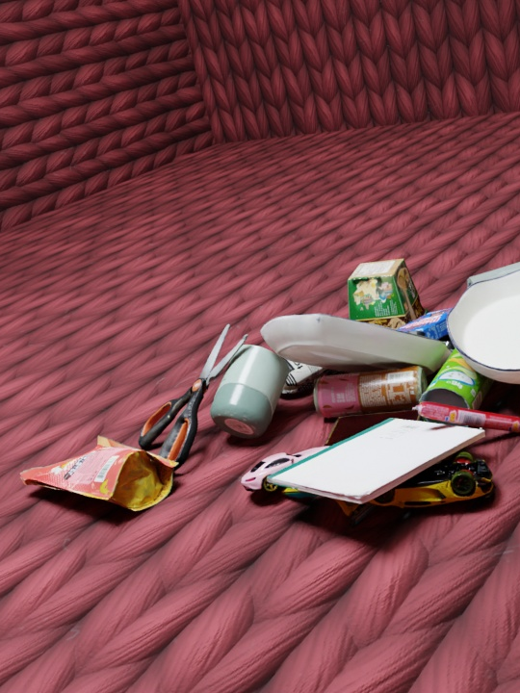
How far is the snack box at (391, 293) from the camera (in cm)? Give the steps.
Edge pixels: (349, 310), (425, 310)
Real size ≈ 12.5 cm
Apparent size = 425 - 349 = 76 px
Focal length ≈ 880 px
Distance from the camera = focal length · real size / apparent size = 880 · 12.5 / 76 = 144.7 cm
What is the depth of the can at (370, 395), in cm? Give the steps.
Edge pixels: (313, 398), (426, 385)
Real size ≈ 15.3 cm
Apparent size = √((426 - 313)² + (398 - 385)²) = 114 px
Distance from the camera = focal length · real size / apparent size = 880 · 15.3 / 114 = 118.1 cm
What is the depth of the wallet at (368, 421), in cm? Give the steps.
Edge pixels: (325, 440), (416, 413)
Real size ≈ 12.1 cm
Apparent size = √((416 - 325)² + (440 - 413)²) = 95 px
Distance from the camera = focal length · real size / apparent size = 880 · 12.1 / 95 = 112.1 cm
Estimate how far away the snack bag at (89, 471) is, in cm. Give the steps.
Edge pixels: (24, 470), (157, 503)
Real size ≈ 17.8 cm
Apparent size = √((157 - 24)² + (503 - 470)²) = 137 px
Distance from the camera = focal length · real size / apparent size = 880 · 17.8 / 137 = 114.3 cm
